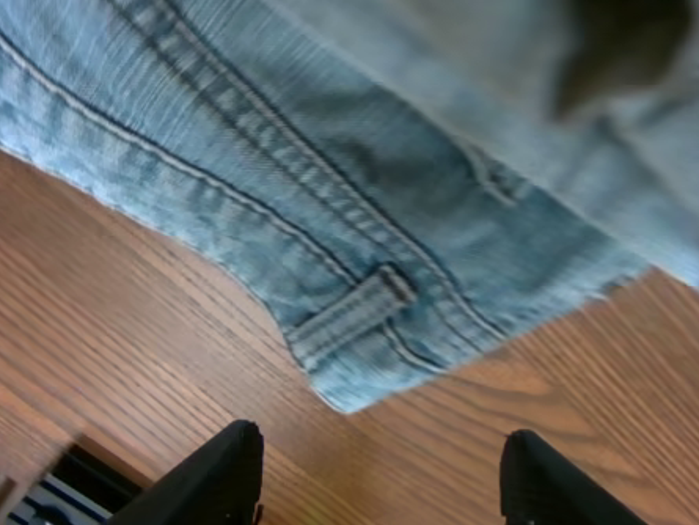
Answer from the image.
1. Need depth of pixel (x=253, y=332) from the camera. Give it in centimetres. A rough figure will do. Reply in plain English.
From where the picture was taken, pixel (x=253, y=332) is about 22 centimetres away.
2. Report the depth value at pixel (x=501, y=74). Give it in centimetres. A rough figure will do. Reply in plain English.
From the viewpoint of this photo, pixel (x=501, y=74) is 15 centimetres away.
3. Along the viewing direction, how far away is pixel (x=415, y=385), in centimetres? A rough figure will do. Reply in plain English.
The camera is separated from pixel (x=415, y=385) by 21 centimetres.
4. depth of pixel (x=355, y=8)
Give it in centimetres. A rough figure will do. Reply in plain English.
Pixel (x=355, y=8) sits 14 centimetres from the camera.
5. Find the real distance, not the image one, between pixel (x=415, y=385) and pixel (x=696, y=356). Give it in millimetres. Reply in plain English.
Pixel (x=415, y=385) and pixel (x=696, y=356) are 110 millimetres apart.
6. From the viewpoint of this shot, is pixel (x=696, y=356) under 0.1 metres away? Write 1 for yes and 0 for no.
0
